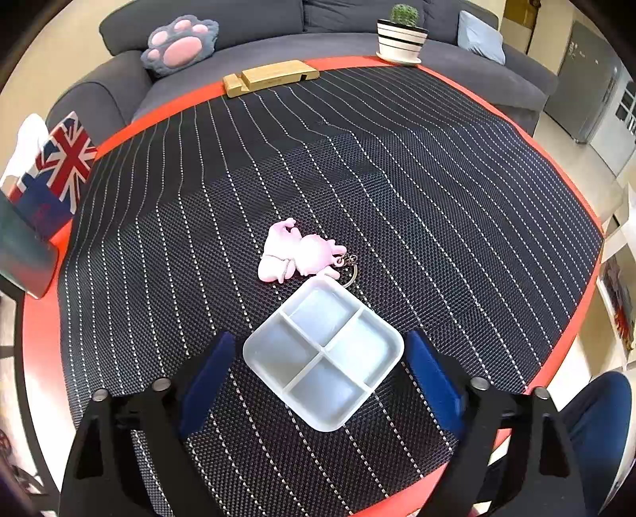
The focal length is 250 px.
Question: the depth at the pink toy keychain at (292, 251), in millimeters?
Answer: 126 mm

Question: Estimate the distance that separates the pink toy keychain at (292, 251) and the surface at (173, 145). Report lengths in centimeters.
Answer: 20.1 cm

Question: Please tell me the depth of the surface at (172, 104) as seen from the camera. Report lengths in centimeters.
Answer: 26.4 cm

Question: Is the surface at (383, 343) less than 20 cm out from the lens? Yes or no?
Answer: yes

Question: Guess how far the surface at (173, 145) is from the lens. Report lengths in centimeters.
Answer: 20.1 cm

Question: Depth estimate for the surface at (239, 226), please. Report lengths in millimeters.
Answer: 147 mm

